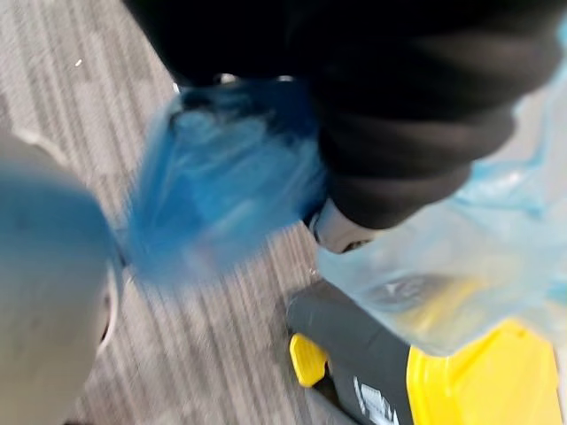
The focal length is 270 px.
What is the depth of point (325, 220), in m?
0.09
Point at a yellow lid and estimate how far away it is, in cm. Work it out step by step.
Location: (307, 358)
Opposite edges: (302, 336), (316, 382)
Size in the image = sqrt((316 - 302)^2 + (382 - 336)^2) = 48 px
Actual size: about 10.9 cm
Distance from the camera = focal length * actual size / size in the image = 270 * 10.9 / 48 = 61.3 cm
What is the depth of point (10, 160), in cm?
10.6
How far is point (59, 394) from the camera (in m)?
0.11
